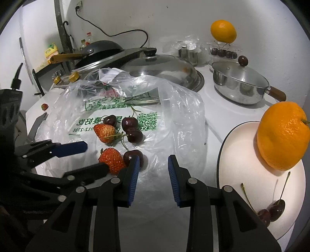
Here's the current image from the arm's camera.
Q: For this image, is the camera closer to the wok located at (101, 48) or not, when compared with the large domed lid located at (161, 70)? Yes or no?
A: No.
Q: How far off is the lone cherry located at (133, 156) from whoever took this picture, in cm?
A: Estimated at 11.5 cm.
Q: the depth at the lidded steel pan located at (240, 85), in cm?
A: Roughly 19.0 cm.
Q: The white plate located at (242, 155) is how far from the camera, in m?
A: That's 0.133 m.
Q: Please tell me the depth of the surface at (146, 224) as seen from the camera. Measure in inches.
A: 4.0 in.
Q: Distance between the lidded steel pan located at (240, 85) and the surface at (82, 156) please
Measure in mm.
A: I get 337 mm.
